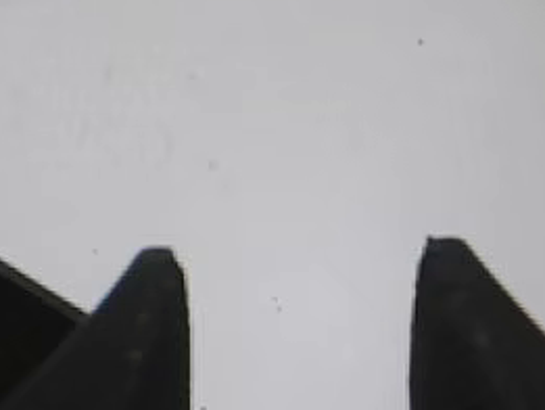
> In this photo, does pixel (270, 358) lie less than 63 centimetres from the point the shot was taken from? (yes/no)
yes
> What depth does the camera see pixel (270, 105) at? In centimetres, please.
43.0 centimetres
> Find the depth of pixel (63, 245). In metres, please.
0.402 metres
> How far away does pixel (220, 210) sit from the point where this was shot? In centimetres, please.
40.4 centimetres
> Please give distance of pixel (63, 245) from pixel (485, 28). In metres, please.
0.202 metres
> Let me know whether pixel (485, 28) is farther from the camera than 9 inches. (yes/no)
yes
